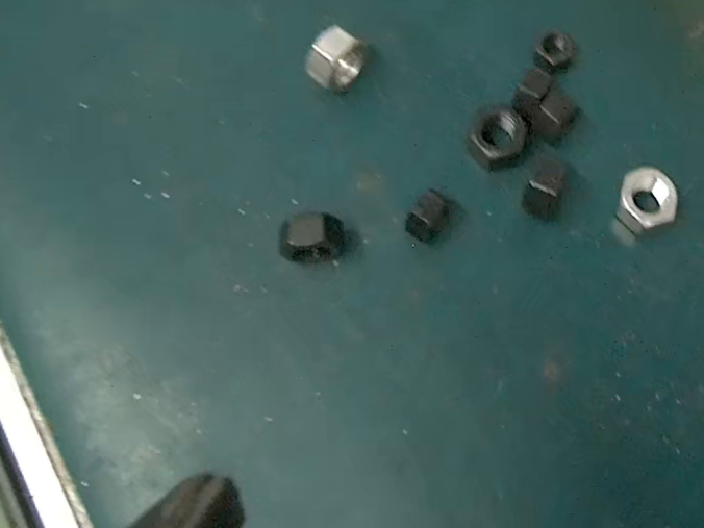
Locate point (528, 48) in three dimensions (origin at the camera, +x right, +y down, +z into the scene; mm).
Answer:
(84, -96, 323)

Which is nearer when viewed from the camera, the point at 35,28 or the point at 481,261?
the point at 481,261

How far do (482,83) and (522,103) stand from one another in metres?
0.026

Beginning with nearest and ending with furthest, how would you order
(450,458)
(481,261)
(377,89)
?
(450,458) → (481,261) → (377,89)

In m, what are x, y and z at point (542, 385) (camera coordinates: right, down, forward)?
(0.074, 0.044, 0.274)

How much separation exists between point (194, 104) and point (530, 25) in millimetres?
156

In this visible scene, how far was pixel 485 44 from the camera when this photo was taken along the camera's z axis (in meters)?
0.325

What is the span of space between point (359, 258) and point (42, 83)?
15.2 centimetres

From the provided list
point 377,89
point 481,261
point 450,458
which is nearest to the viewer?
point 450,458

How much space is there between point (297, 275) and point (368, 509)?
85 millimetres

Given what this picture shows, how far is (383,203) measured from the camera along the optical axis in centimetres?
30.4

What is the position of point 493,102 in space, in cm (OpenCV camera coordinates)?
(6.4, -6.9, 31.5)

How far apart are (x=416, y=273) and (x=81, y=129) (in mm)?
148

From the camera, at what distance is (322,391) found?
28.3 centimetres

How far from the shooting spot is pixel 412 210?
286 mm

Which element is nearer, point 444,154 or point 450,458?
point 450,458

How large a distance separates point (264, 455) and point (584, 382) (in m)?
0.118

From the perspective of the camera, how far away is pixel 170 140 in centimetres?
32.2

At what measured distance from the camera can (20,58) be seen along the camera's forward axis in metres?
0.339

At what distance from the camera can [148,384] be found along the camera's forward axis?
0.291 metres

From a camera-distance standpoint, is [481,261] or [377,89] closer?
[481,261]

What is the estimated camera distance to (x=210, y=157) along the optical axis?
1.041 ft

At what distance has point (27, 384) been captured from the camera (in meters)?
0.295
